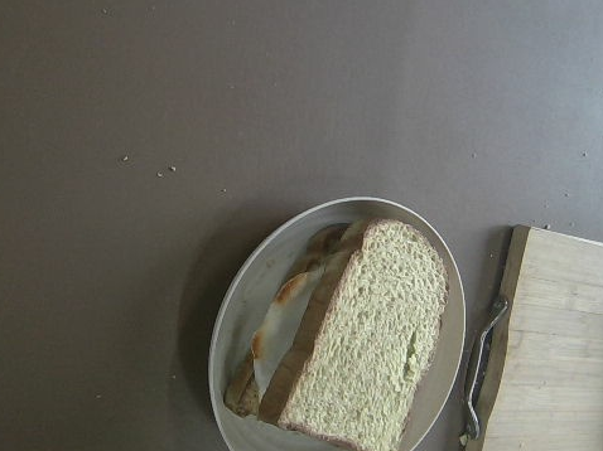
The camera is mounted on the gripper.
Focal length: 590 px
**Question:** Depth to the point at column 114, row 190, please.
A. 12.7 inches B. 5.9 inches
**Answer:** A. 12.7 inches

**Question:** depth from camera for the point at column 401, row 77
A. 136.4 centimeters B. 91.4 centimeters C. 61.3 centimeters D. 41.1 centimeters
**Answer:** D. 41.1 centimeters

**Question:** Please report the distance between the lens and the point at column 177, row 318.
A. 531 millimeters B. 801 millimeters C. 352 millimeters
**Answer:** C. 352 millimeters

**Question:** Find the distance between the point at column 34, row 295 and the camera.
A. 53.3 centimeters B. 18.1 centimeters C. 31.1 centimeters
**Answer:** C. 31.1 centimeters

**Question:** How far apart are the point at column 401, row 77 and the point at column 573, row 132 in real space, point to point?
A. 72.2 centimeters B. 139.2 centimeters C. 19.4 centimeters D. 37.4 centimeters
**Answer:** C. 19.4 centimeters

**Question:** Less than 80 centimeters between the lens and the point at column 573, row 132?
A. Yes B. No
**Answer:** A. Yes

